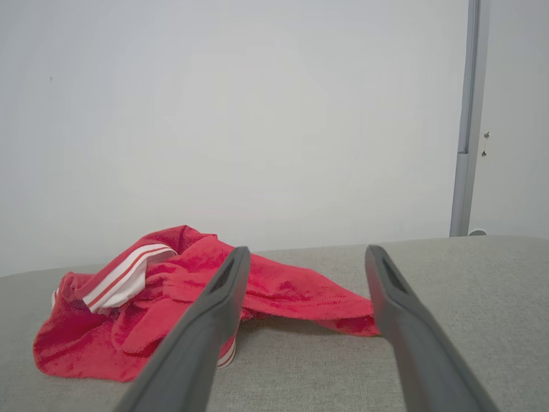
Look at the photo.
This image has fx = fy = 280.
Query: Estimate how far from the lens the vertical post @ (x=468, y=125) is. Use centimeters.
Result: ~53.7 centimeters
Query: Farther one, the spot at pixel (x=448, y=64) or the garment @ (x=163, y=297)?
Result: the spot at pixel (x=448, y=64)
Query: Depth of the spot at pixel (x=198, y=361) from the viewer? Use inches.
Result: ~2.8 inches
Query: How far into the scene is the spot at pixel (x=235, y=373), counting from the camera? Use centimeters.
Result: ~25.5 centimeters
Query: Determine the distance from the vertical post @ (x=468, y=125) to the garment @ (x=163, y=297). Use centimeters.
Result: ~61.6 centimeters
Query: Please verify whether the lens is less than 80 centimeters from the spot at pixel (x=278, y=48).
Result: yes
